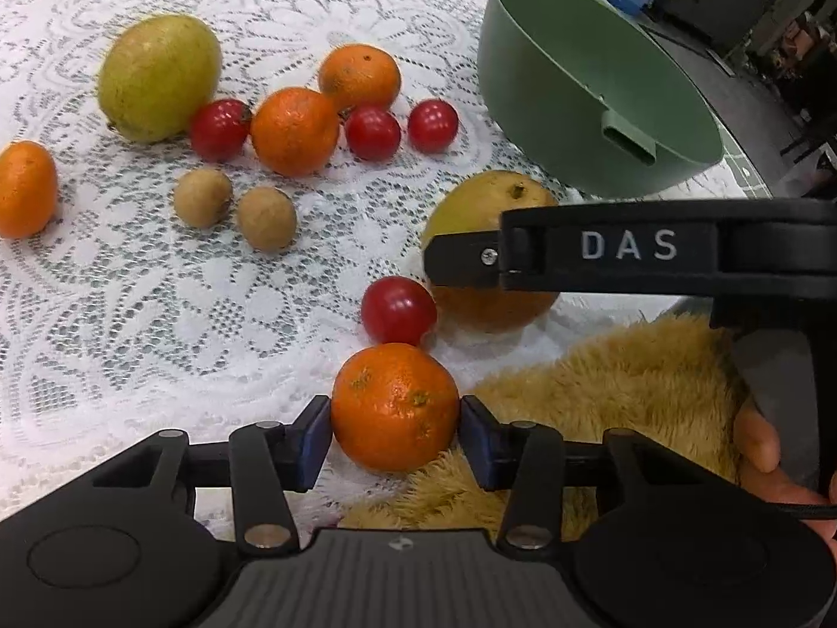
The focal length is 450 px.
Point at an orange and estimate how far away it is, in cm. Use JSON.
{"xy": [392, 396], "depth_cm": 13.2}
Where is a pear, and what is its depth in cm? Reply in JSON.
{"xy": [160, 70], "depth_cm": 16.4}
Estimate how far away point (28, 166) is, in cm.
13.9
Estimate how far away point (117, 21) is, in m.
0.24
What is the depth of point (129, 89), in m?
0.16
